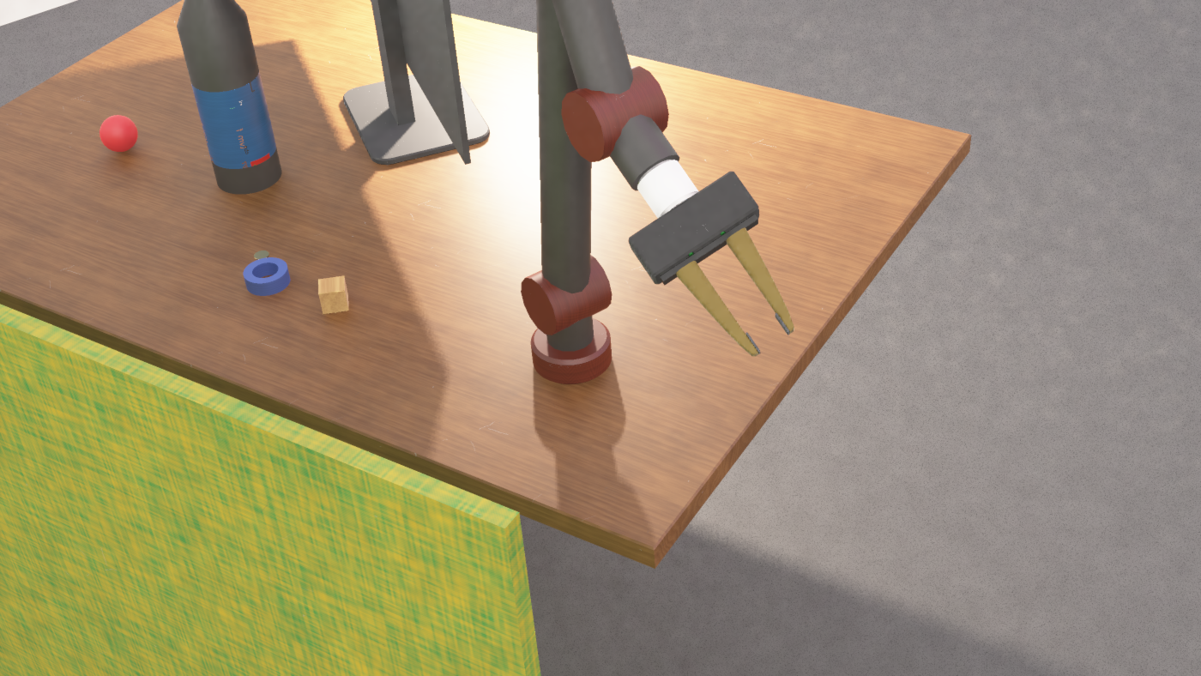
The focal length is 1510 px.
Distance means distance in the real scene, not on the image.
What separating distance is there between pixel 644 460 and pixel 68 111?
3.796 feet

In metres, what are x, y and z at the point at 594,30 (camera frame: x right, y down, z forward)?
(-0.005, -0.275, 1.351)

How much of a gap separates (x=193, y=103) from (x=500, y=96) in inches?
17.98

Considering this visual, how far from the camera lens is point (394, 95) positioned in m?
2.093

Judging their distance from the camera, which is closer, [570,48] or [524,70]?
[570,48]

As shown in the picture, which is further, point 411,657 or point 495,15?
point 495,15

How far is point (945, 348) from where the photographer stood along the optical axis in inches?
113.15

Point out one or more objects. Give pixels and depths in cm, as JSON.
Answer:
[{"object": "ball", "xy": [118, 133], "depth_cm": 209.7}, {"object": "cube", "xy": [333, 294], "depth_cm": 178.8}]

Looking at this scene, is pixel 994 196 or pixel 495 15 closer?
pixel 994 196

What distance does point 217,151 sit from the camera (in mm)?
1990

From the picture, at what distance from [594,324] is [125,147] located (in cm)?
81.6

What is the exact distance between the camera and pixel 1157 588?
2383 mm

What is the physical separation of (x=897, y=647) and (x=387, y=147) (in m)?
1.078

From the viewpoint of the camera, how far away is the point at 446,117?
1901mm

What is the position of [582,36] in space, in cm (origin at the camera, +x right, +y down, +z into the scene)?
(-1.6, -27.0, 135.3)

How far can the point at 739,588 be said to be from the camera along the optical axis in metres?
2.436

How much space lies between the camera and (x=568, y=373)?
166.0cm

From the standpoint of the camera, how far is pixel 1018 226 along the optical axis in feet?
10.411
